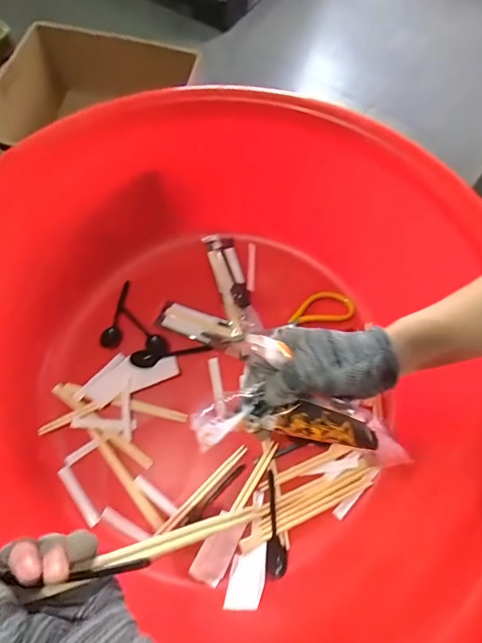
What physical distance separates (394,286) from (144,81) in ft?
1.935

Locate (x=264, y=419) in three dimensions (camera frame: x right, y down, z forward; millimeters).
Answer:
(20, 83, 338)

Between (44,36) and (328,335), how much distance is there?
30.01 inches

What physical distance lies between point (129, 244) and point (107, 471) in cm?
35.9

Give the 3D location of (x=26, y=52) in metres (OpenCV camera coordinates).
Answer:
(-0.369, -0.462, 0.687)

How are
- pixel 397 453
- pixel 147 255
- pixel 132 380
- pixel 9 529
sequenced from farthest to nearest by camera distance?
1. pixel 147 255
2. pixel 132 380
3. pixel 9 529
4. pixel 397 453

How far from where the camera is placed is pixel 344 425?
12.83 inches

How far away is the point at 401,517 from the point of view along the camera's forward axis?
46.8cm

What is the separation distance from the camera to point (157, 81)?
74.1 centimetres

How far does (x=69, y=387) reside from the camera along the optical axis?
0.608 meters

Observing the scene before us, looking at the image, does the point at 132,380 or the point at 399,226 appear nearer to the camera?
the point at 399,226

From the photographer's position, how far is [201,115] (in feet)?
1.719

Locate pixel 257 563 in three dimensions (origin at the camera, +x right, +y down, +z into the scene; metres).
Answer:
(0.021, 0.302, 0.498)

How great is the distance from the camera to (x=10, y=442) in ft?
1.770

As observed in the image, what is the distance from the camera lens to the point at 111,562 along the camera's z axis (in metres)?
0.277

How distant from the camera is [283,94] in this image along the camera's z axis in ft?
1.667

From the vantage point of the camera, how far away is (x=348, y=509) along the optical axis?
1.755ft

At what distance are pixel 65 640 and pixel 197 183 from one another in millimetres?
539

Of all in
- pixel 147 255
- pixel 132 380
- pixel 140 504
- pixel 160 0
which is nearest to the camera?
pixel 140 504

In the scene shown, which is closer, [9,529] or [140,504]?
[9,529]

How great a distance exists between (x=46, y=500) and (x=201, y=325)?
31.7 cm

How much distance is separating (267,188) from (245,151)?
60 millimetres

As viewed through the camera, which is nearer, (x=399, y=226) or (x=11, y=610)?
(x=11, y=610)
